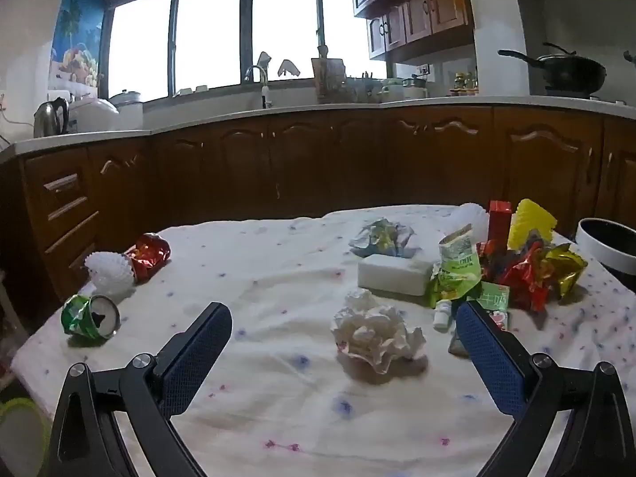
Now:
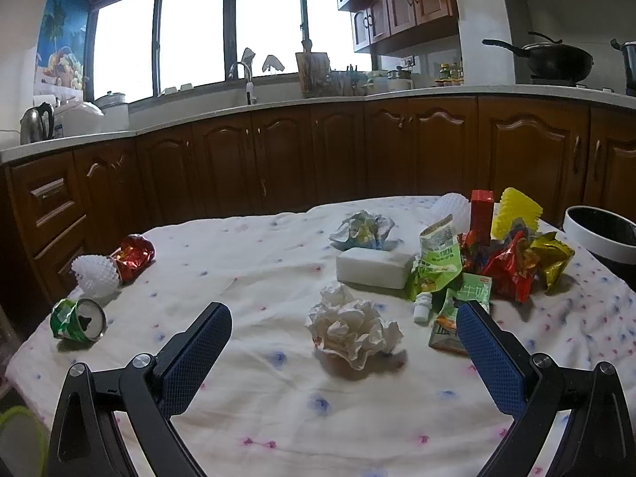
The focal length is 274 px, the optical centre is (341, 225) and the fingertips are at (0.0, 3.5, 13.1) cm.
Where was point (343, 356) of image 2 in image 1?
[367, 360]
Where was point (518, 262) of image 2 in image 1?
[535, 272]
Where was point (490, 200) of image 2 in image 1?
[507, 210]
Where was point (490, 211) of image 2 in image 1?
[508, 221]
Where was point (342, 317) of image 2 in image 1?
[369, 322]
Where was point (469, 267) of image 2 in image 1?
[487, 275]
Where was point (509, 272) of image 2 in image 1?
[526, 281]
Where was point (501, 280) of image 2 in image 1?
[518, 289]
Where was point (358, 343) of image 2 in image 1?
[383, 347]
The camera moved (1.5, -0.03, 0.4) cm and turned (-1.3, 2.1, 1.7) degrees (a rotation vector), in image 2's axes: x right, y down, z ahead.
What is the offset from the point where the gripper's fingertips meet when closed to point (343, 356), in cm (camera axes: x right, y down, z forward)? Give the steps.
In image 1: (367, 360)
Lens distortion: too large to triangulate
Depth ≈ 18.6 cm
Right of the camera ≈ 0.1 cm
Down from the camera ≈ 9.6 cm
From the fingertips = (right, down, depth) - fingertips = (0.1, 9.6, 18.6) - (0.0, 3.5, 13.1) = (0.1, 6.1, 5.5) cm
Between the fingers? no
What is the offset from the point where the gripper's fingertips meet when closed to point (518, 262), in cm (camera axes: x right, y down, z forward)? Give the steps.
In image 1: (535, 272)
Lens distortion: too large to triangulate
Depth ≈ 24.0 cm
Right of the camera ≈ 18.4 cm
Down from the camera ≈ 3.9 cm
From the fingertips = (right, down, depth) - fingertips = (18.4, 3.9, 24.0) - (0.0, 3.5, 13.1) = (18.4, 0.4, 10.9) cm
Between the fingers? no
